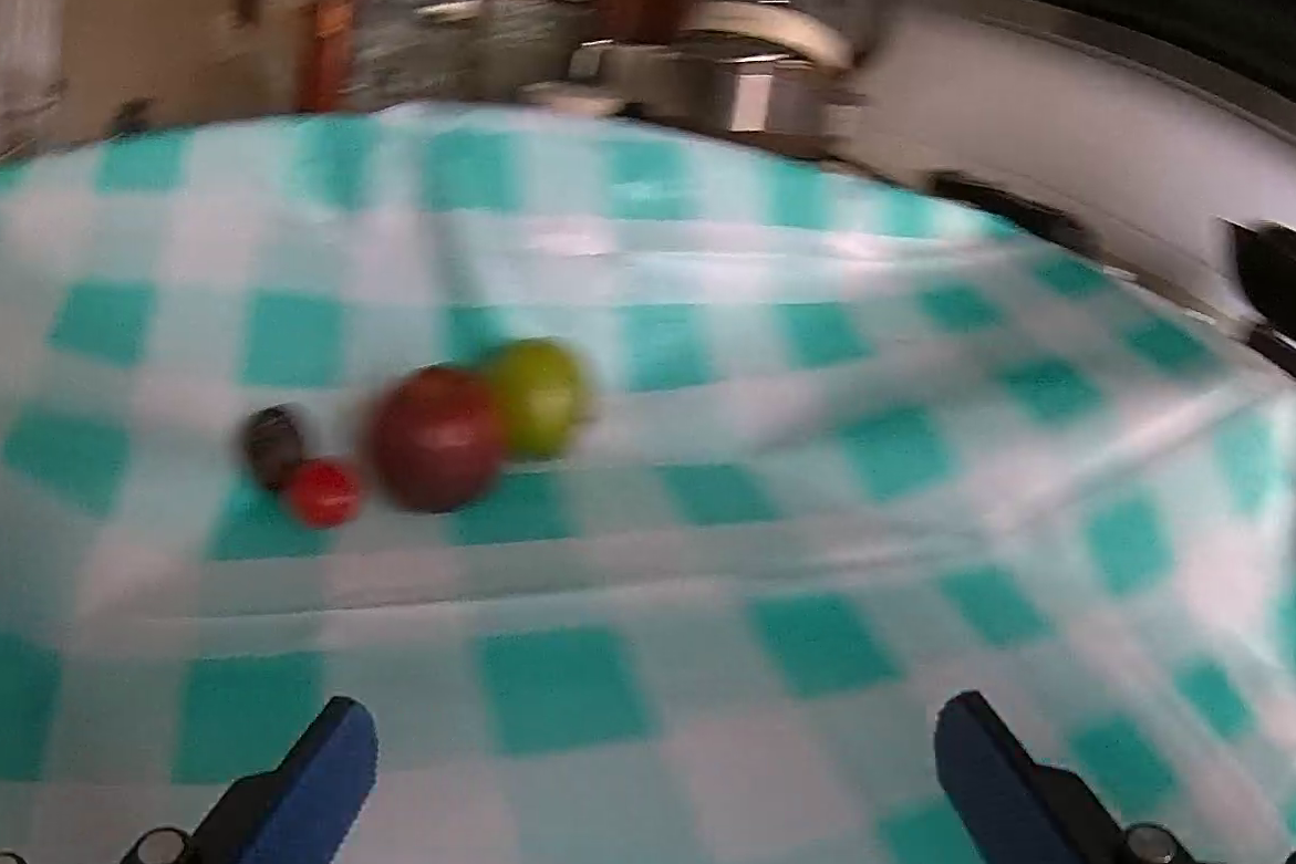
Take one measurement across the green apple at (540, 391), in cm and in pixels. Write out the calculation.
Real size ~ 5.9 cm
Edges: (523, 339), (562, 453)
Size in the image = sqrt((562 - 523)**2 + (453 - 339)**2) = 120 px
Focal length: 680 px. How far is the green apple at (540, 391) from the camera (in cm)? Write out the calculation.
Distance from the camera = focal length * real size / size in the image = 680 * 5.9 / 120 = 33.4 cm
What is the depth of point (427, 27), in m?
1.098
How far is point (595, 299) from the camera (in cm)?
38.5
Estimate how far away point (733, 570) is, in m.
0.304
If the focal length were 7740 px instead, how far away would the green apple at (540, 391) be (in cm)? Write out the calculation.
Distance from the camera = focal length * real size / size in the image = 7740 * 5.9 / 120 = 380.6 cm
